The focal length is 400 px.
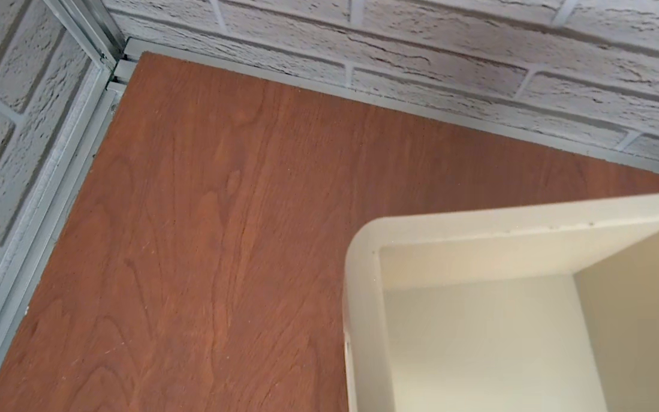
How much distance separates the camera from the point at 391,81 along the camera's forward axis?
45.1cm

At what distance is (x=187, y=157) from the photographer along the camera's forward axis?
1.458 ft

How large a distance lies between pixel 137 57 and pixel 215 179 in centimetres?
19.2

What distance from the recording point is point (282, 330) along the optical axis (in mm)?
379

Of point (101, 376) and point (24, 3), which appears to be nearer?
point (101, 376)

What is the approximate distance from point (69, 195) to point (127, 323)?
15.8cm

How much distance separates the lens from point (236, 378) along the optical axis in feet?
1.20

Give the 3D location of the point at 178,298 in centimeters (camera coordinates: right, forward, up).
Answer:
(-14.2, 39.4, -8.4)

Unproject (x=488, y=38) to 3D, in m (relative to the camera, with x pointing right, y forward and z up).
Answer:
(0.146, 0.366, 0.142)

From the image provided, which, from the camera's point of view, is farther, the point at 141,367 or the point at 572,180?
the point at 572,180

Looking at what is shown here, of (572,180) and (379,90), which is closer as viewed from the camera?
(572,180)

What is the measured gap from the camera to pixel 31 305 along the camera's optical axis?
0.40 m

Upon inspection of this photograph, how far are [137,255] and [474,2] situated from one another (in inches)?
14.90

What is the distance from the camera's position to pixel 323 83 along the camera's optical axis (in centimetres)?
47.8

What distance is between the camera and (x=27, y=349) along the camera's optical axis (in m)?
0.38

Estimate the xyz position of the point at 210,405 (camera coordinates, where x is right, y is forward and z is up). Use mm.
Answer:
(-104, 360, -167)

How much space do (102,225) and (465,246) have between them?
1.341 ft

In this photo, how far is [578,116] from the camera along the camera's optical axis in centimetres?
41.0

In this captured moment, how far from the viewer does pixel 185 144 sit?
45.0cm

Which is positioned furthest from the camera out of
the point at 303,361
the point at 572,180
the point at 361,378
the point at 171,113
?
the point at 171,113

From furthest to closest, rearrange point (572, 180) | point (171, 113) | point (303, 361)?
point (171, 113)
point (572, 180)
point (303, 361)

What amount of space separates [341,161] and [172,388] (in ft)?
0.85
